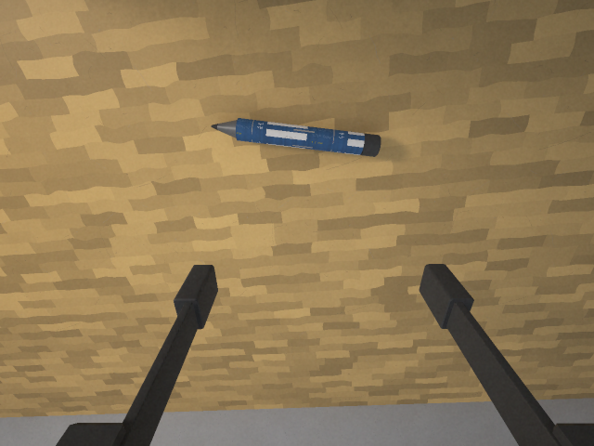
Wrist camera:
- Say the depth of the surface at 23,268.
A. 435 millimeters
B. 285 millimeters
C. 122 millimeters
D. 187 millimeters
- B. 285 millimeters
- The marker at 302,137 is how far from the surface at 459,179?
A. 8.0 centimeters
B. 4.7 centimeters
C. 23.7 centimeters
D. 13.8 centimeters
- D. 13.8 centimeters
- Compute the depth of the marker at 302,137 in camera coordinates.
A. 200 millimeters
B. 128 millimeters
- A. 200 millimeters
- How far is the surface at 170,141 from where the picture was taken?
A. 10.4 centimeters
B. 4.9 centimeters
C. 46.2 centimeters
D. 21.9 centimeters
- D. 21.9 centimeters
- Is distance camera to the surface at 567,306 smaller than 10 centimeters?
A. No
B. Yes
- A. No
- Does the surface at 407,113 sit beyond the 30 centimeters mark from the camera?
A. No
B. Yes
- A. No
